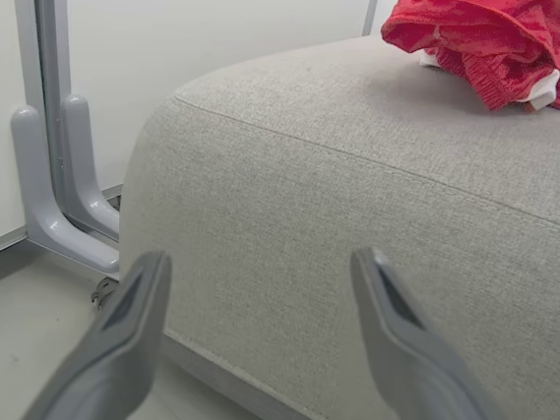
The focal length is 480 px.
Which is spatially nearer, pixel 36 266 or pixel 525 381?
pixel 525 381

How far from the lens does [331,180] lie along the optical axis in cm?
33.0

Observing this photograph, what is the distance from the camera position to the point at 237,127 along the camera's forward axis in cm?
37.0

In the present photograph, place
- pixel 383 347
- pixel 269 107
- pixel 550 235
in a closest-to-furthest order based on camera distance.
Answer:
pixel 383 347 → pixel 550 235 → pixel 269 107

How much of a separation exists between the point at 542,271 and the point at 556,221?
0.102 ft

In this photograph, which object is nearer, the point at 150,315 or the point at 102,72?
the point at 150,315

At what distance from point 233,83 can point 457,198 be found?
0.213m

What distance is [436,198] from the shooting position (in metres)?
0.302

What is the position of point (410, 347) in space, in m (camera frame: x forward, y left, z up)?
(0.074, -0.020, -0.021)

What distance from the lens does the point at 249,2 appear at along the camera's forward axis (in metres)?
0.934

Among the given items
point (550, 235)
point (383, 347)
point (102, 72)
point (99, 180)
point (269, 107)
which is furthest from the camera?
point (99, 180)

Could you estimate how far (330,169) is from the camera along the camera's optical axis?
332 mm

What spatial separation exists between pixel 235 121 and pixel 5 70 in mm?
354

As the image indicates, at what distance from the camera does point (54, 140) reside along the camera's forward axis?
66.3cm

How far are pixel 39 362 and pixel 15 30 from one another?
1.280ft

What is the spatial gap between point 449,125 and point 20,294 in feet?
1.946

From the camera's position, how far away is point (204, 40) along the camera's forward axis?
860mm

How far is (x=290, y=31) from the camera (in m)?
1.118

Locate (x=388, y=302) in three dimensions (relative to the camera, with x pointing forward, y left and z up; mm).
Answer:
(84, -19, -16)

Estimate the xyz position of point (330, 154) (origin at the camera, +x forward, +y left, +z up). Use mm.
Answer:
(336, -35, 38)

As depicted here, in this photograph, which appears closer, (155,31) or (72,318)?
(72,318)

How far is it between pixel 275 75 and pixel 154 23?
0.409 meters

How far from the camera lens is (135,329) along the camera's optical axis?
7.8cm
